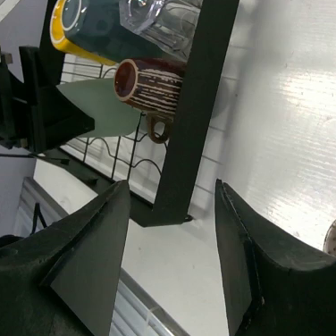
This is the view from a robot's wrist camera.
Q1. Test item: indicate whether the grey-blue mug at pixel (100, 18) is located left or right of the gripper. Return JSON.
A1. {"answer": "left"}

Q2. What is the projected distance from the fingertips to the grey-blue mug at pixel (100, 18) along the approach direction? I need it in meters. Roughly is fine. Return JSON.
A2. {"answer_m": 0.26}

